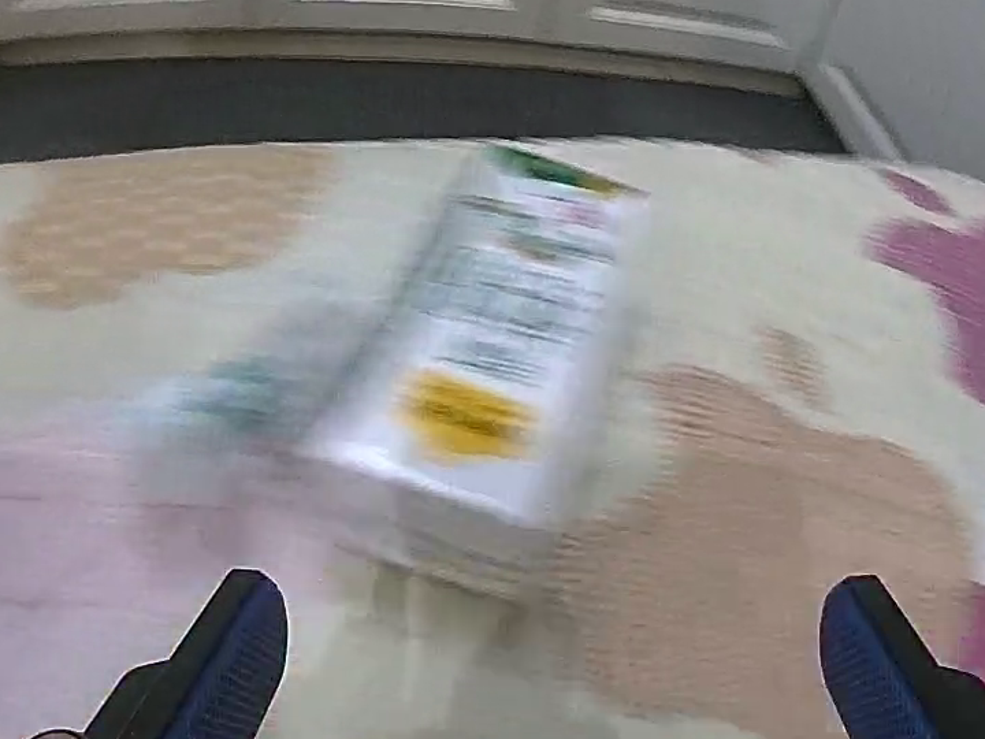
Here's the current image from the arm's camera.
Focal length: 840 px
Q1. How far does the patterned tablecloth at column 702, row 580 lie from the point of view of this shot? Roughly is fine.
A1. 21 cm

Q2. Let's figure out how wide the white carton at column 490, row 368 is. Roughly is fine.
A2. 6 cm

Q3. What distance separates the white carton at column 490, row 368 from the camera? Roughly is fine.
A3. 19 cm

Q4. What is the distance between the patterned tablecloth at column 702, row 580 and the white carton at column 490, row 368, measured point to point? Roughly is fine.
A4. 8 cm

